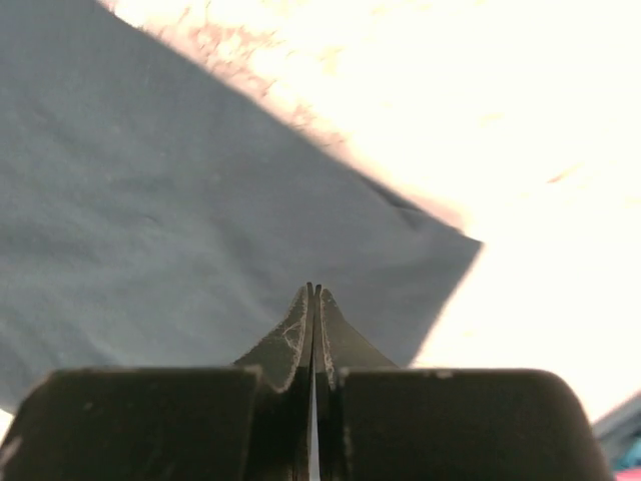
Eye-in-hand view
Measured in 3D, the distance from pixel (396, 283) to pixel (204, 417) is 25.5 centimetres.
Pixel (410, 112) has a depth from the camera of 26.4 centimetres.
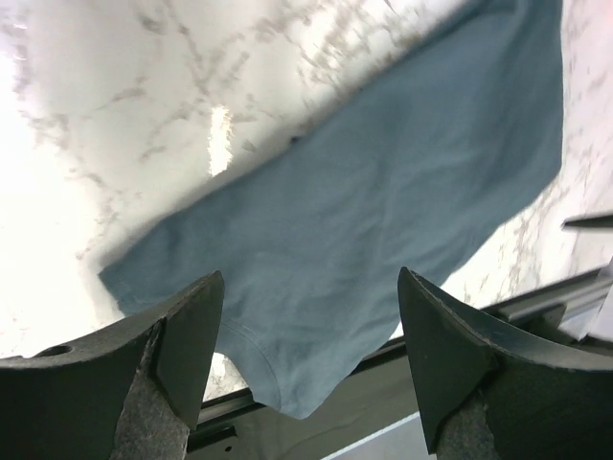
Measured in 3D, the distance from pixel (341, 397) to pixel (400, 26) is 36.5 centimetres.
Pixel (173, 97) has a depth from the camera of 21.6 centimetres.
